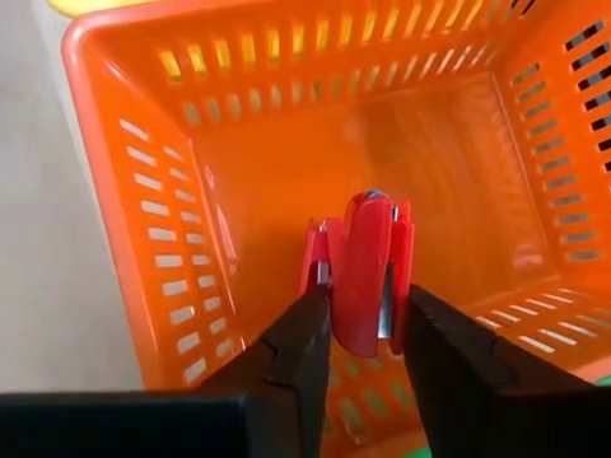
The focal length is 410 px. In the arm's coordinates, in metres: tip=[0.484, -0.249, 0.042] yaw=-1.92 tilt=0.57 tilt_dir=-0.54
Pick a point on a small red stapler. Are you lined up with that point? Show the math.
Small red stapler: at (362, 269)
Spot straight below the gripper: (372, 299)
Offset right in the picture ≈ -0.006 m
Offset up in the picture ≈ 0.006 m
Picture right, in the arm's axes = (cos(yaw), sin(yaw)) = (cos(-1.92), sin(-1.92)) = (-0.342, -0.940)
Picture up, in the arm's axes = (-sin(yaw), cos(yaw)) = (0.940, -0.342)
Move = offset right * picture right + offset up * picture up = -0.006 * (-0.342, -0.940) + 0.006 * (0.940, -0.342) = (0.008, 0.004) m
Target = tip + move = (0.484, -0.249) + (0.008, 0.004) = (0.492, -0.245) m
Length of the move = sqrt(0.008^2 + 0.004^2) = 0.009 m
Lined up (within 0.02 m)? 0.009 < 0.02, so yes
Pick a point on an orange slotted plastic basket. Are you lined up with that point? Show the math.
Orange slotted plastic basket: at (172, 153)
Spot straight below the gripper: (372, 299)
Offset right in the picture ≈ -0.058 m
Offset up in the picture ≈ 0.045 m
Picture right, in the arm's axes = (cos(yaw), sin(yaw)) = (cos(-1.92), sin(-1.92)) = (-0.342, -0.940)
Picture up, in the arm's axes = (-sin(yaw), cos(yaw)) = (0.940, -0.342)
Move = offset right * picture right + offset up * picture up = -0.058 * (-0.342, -0.940) + 0.045 * (0.940, -0.342) = (0.062, 0.039) m
Target = tip + move = (0.484, -0.249) + (0.062, 0.039) = (0.546, -0.210) m
Length of the move = sqrt(0.062^2 + 0.039^2) = 0.073 m
Lined up (within 0.02 m)? 0.073 >= 0.02, so no
